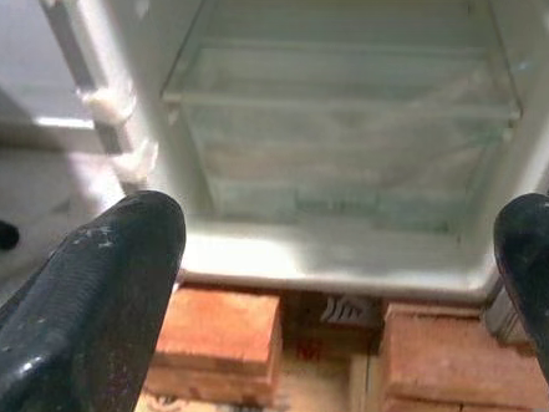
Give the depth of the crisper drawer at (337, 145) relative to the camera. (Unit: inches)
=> 22.9
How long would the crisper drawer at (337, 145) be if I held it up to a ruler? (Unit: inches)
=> 13.3
